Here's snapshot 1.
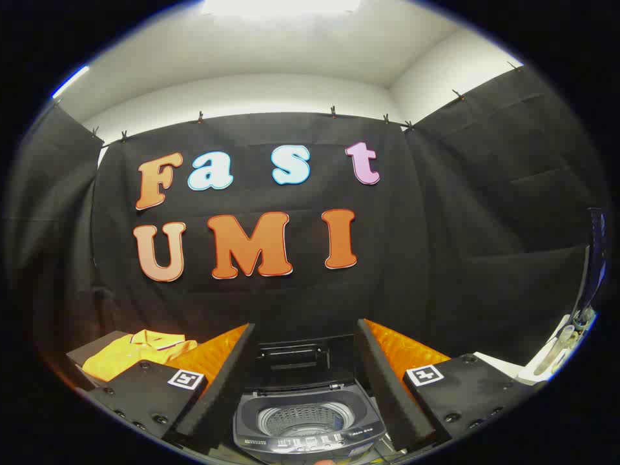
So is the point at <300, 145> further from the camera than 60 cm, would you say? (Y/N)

Y

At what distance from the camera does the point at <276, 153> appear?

approx. 101.6 cm

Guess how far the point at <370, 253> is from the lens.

approx. 104.4 cm

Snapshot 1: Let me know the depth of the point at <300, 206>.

approx. 100.3 cm

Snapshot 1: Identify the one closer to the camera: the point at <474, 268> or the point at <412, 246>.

the point at <474, 268>

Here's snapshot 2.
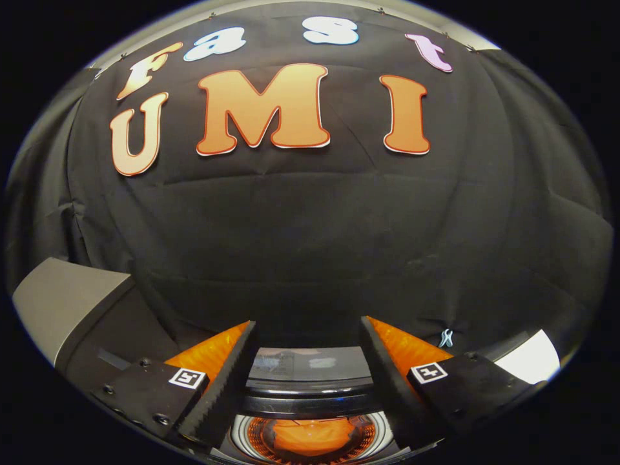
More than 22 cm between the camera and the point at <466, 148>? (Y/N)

Y

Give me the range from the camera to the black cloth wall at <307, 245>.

approx. 63.6 cm

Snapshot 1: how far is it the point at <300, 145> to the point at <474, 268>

approx. 120.4 cm

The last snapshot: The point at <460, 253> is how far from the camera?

approx. 67.6 cm

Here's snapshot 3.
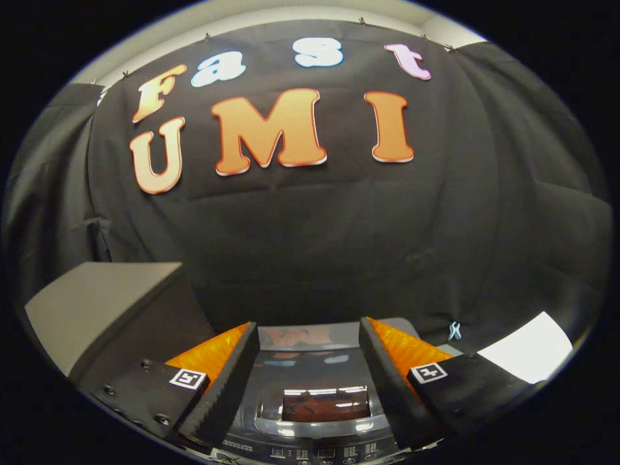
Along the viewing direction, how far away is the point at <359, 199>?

approx. 69.5 cm

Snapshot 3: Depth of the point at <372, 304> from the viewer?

approx. 83.4 cm

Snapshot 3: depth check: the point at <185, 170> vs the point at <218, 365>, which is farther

the point at <185, 170>

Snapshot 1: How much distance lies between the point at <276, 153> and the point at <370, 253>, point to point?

approx. 77.6 cm

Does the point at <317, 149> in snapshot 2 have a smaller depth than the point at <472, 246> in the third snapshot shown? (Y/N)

Y

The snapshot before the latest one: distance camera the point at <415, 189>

approx. 57.8 cm

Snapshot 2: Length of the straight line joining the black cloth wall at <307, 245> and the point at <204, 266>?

approx. 37.8 cm

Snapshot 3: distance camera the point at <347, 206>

approx. 70.4 cm

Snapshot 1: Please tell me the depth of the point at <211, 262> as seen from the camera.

approx. 88.8 cm

